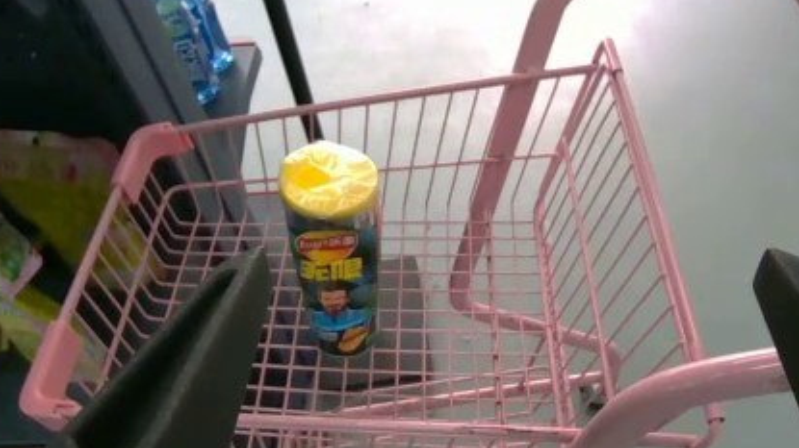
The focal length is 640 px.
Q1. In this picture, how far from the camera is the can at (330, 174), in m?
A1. 0.429 m

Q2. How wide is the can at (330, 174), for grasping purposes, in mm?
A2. 62 mm

